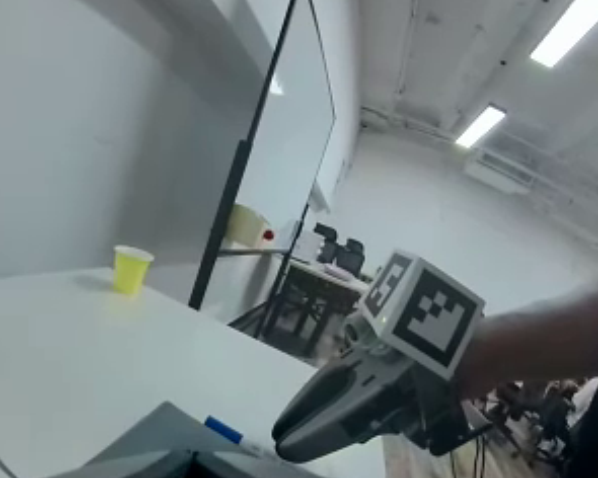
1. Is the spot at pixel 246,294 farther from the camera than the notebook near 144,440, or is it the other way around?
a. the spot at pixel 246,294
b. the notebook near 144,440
a
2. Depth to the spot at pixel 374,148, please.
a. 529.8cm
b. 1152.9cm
a
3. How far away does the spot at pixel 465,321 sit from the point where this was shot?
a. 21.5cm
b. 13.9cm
a
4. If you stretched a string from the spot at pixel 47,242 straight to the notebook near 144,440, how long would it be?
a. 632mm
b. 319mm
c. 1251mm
a
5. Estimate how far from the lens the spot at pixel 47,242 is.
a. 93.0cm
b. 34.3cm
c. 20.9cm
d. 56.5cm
d
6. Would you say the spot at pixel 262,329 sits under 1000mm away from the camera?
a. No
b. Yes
a
